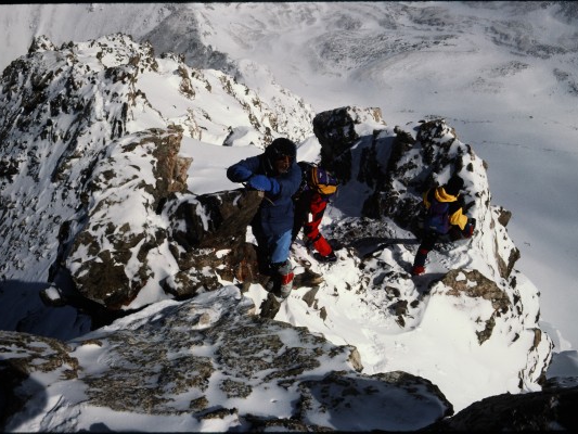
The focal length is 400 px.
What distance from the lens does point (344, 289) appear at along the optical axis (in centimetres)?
858

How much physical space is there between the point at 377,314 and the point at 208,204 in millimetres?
4427

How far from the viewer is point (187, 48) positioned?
7241 centimetres

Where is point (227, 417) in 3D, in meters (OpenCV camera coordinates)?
(-0.48, 1.55, 3.14)

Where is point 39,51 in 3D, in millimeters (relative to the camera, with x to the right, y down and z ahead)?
(-13563, -8999, 22223)

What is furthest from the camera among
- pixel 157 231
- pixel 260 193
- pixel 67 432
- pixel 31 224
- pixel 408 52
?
pixel 408 52

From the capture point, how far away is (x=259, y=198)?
657 cm

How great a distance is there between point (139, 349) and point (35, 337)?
1028 millimetres

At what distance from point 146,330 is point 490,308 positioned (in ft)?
24.9

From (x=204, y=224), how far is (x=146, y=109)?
35.0ft

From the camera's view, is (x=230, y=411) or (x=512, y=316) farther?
(x=512, y=316)

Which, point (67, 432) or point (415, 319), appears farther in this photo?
point (415, 319)

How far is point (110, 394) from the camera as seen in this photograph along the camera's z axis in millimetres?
3394

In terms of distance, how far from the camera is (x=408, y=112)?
5274 cm

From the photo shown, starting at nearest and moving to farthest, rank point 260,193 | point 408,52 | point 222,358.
point 222,358 → point 260,193 → point 408,52

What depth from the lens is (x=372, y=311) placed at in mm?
8685

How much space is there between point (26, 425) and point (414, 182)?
10.3m

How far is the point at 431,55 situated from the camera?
65.8 metres

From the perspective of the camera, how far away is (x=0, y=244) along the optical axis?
523 inches

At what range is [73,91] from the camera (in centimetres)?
1533

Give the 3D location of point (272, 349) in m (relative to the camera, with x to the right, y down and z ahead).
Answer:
(-0.19, 1.54, 4.70)

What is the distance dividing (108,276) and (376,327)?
17.3 ft

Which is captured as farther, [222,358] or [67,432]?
[222,358]
